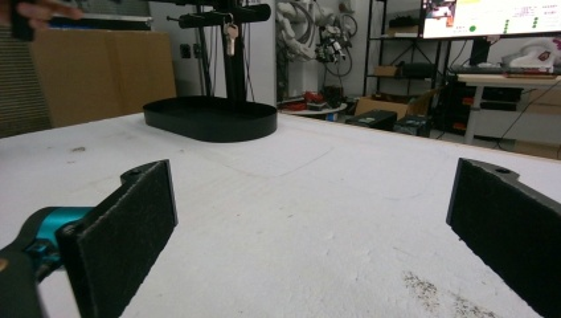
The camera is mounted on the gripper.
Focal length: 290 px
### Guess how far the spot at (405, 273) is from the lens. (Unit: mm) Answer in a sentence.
Relative to the camera, the spot at (405, 273) sits at a depth of 181 mm.

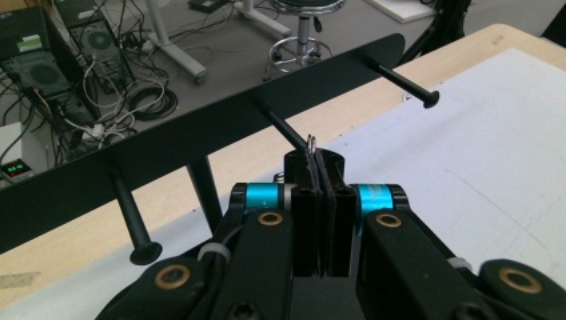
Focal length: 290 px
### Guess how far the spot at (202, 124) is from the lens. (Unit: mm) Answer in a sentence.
Relative to the camera, the spot at (202, 124) sits at a depth of 118 mm.

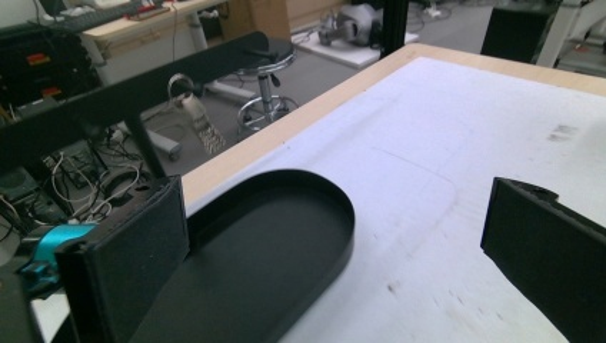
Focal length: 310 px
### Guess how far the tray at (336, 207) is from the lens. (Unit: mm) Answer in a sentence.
Relative to the camera, the tray at (336, 207) sits at a depth of 352 mm.

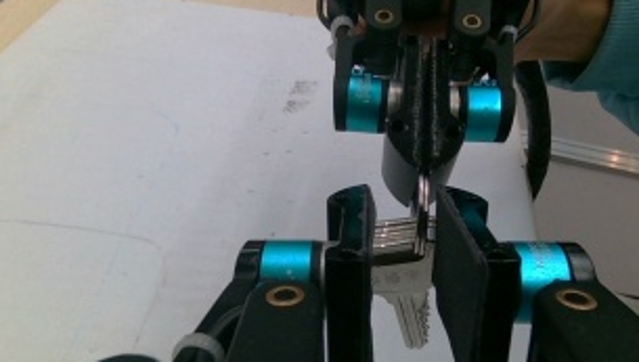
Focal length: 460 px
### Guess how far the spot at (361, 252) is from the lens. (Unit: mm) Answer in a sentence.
Relative to the camera, the spot at (361, 252) sits at a depth of 80 mm.

